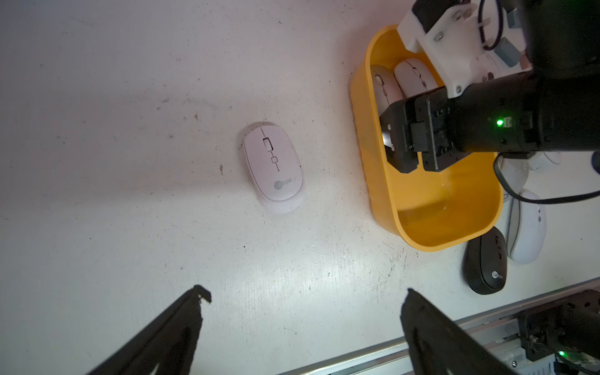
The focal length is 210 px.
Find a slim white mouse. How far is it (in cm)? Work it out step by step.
Position in the image: (272, 157)
Endpoints: (261, 126), (289, 211)
Size in the image = √((289 - 261)² + (211 - 126)²) = 89 px
Physical size ≈ 9.9 cm
Depth = focal length · physical size / size in the image = 210 · 9.9 / 89 = 23.4 cm
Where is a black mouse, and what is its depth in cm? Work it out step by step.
Position in the image: (484, 267)
Endpoints: (464, 259), (506, 261)
Size in the image = √((506 - 464)² + (261 - 259)²) = 42 px
Physical size ≈ 6.1 cm
Depth = focal length · physical size / size in the image = 210 · 6.1 / 42 = 30.5 cm
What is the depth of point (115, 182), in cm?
22.2
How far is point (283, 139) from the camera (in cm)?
24.7
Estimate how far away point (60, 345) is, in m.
0.20
